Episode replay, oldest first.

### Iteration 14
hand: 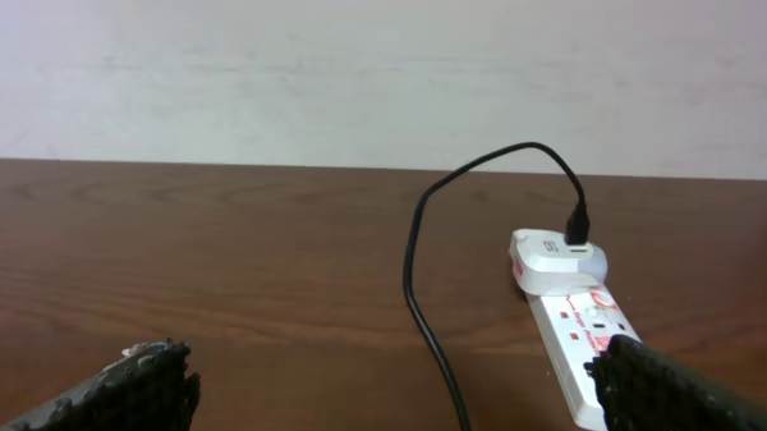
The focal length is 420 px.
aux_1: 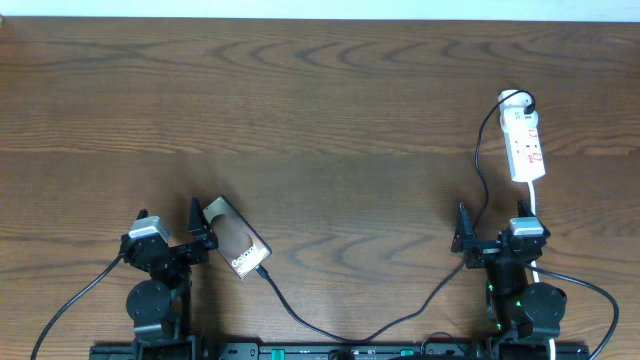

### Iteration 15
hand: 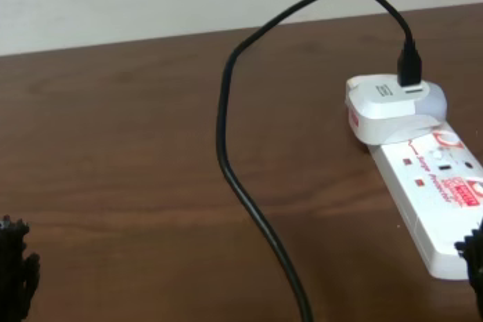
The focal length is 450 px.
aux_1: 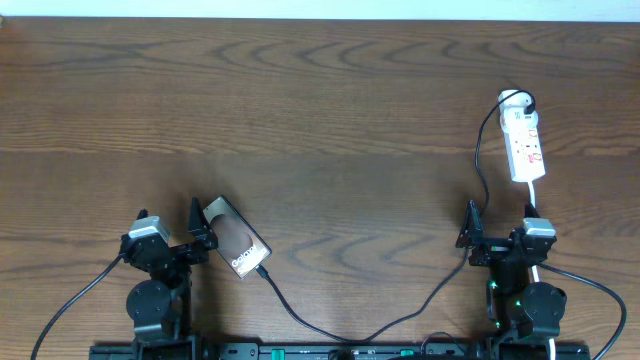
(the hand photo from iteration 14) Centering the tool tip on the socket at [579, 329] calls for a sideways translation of 0.143 m to the right.
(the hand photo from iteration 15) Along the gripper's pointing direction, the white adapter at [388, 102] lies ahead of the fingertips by 0.225 m.
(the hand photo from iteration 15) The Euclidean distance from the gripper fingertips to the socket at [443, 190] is 0.237 m.
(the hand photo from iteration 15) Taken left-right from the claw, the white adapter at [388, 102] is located 0.108 m to the right.
